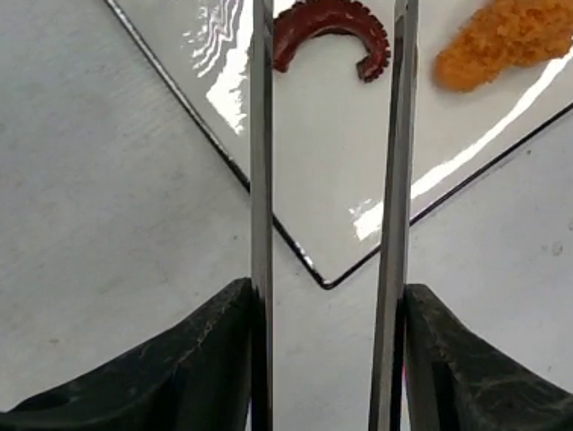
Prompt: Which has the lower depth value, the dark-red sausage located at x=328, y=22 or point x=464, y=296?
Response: dark-red sausage located at x=328, y=22

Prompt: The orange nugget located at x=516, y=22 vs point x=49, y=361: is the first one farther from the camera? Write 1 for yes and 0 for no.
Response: 0

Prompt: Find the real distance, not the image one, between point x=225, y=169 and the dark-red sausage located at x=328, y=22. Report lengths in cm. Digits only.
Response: 8.1

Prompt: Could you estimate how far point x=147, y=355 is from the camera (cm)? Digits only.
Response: 9.8

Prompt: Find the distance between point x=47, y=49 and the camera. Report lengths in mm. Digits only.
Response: 268

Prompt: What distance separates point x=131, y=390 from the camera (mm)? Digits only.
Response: 83

